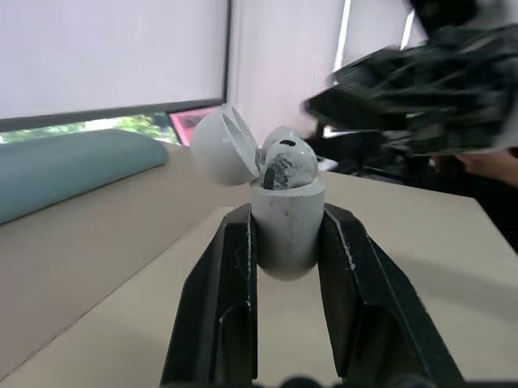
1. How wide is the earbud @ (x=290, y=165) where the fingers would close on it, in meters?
About 0.013m across.
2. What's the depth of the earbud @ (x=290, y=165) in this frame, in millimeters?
I'd say 80mm.
